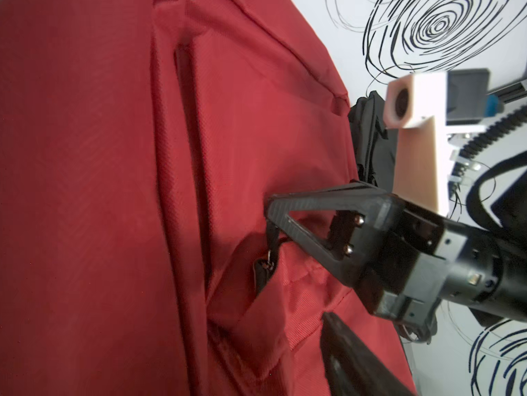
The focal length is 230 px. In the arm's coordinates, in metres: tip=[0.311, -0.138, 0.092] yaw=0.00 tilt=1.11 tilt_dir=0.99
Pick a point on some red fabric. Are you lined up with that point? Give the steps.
Red fabric: pixel (158, 101)
Spot straight below the gripper: (200, 316)
Offset right in the picture ≈ -0.042 m
Offset up in the picture ≈ 0.089 m
Picture right, in the arm's axes = (cos(yaw), sin(yaw)) = (cos(0.00), sin(0.00)) = (1.000, 0.000)
Picture up, in the arm's axes = (-sin(yaw), cos(yaw)) = (0.000, 1.000)
Move = offset right * picture right + offset up * picture up = -0.042 * (1.000, 0.000) + 0.089 * (0.000, 1.000) = (-0.042, 0.089) m
Target = tip + move = (0.311, -0.138) + (-0.042, 0.089) = (0.269, -0.049) m
Length of the move = sqrt((-0.042)^2 + 0.089^2) = 0.098 m
Lined up (within 0.02 m)? 0.098 >= 0.02, so no
